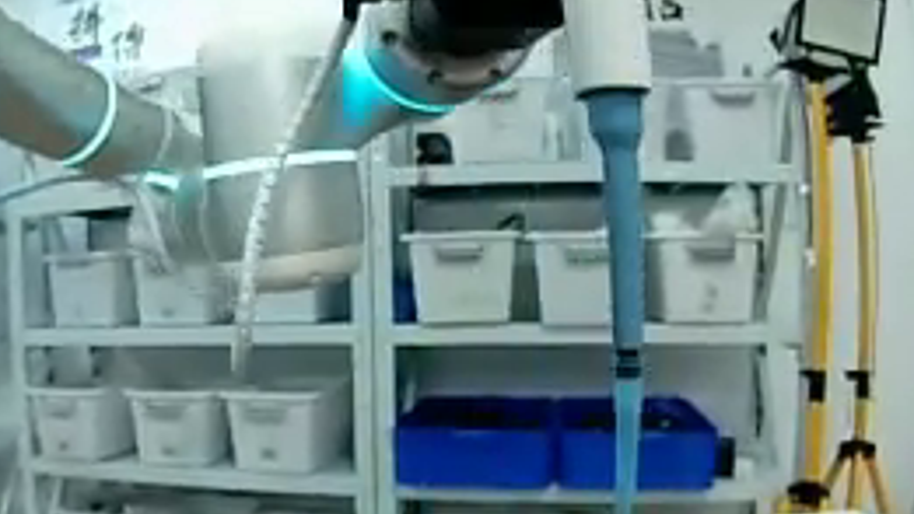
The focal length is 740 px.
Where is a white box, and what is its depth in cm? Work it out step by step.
Pixel: (464, 270)
Edges: (414, 277), (513, 277)
Apparent size = 513 - 414 = 99 px
Actual size ≈ 24.8 cm
Depth = focal length × actual size / apparent size = 740 × 24.8 / 99 = 185.4 cm
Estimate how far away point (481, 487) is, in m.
1.891
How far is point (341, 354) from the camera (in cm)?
241.2
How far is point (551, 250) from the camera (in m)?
1.747
